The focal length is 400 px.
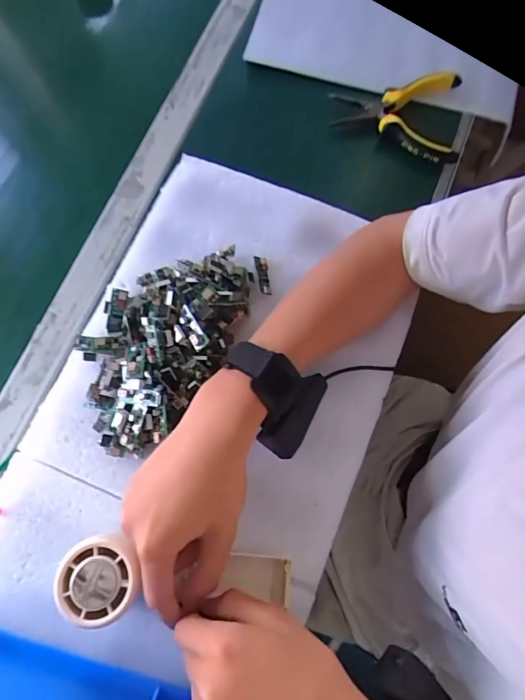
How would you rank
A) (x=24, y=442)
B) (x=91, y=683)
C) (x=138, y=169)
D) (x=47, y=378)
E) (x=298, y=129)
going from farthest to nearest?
(x=298, y=129) > (x=138, y=169) > (x=47, y=378) > (x=24, y=442) > (x=91, y=683)

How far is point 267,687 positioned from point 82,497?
0.200m

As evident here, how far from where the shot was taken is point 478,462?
0.274m

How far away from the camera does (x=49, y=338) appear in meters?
0.402

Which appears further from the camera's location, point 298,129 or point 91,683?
point 298,129

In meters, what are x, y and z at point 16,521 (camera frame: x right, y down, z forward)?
(-0.204, 0.142, 0.330)

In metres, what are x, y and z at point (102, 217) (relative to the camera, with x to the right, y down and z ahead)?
(-0.175, -0.145, 0.436)

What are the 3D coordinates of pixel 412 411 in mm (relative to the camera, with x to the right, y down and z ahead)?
(180, 74, 480)

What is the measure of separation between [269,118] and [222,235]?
0.239 m

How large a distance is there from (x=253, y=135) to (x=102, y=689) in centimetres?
60.4

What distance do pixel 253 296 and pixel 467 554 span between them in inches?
10.12

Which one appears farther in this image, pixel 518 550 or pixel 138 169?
pixel 138 169

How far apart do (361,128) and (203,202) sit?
0.203m

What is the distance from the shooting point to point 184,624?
26.3cm

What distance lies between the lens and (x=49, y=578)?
1.052 feet

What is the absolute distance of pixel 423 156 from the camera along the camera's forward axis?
43.0 centimetres

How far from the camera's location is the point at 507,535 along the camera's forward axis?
229 millimetres

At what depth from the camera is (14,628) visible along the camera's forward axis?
12.32 inches

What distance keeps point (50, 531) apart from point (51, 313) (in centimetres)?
20.7

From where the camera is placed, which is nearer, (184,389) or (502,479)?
(502,479)

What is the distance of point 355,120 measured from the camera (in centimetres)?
44.2

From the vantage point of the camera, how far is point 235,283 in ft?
1.176

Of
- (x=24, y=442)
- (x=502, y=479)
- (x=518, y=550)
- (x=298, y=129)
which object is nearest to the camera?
(x=518, y=550)
